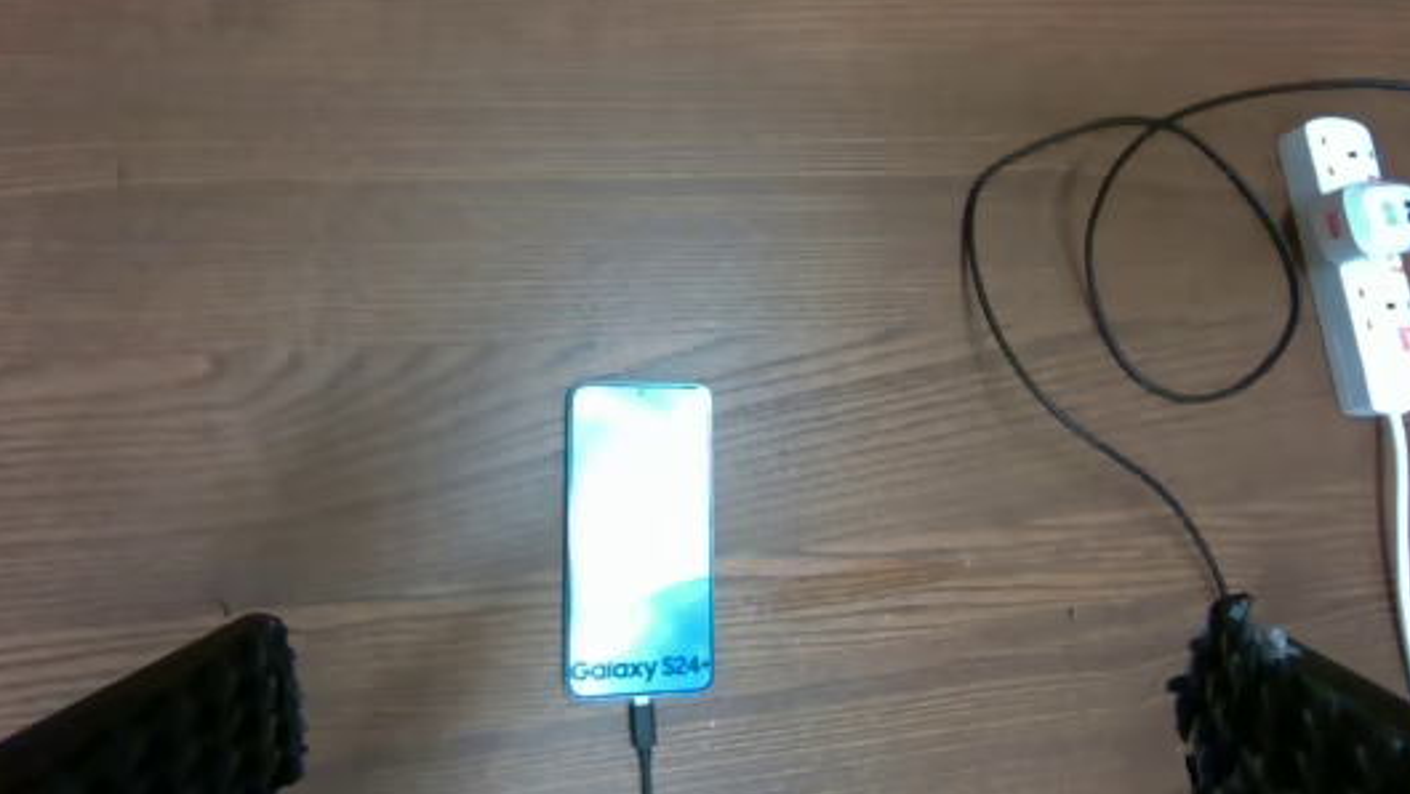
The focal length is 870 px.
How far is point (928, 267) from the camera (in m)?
0.528
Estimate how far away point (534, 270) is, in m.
0.466
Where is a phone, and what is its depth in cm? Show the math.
Location: (641, 424)
Edge pixels: (639, 385), (639, 694)
Apparent size = 694 - 385 = 309 px
Actual size ≈ 15.6 cm
Distance = focal length × actual size / apparent size = 870 × 15.6 / 309 = 43.9 cm
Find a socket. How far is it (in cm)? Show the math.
Location: (1363, 294)
Edge pixels: (1318, 118), (1391, 410)
Apparent size = √((1391 - 1318)² + (410 - 118)²) = 301 px
Actual size ≈ 20.5 cm
Distance = focal length × actual size / apparent size = 870 × 20.5 / 301 = 59.3 cm
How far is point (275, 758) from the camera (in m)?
0.091
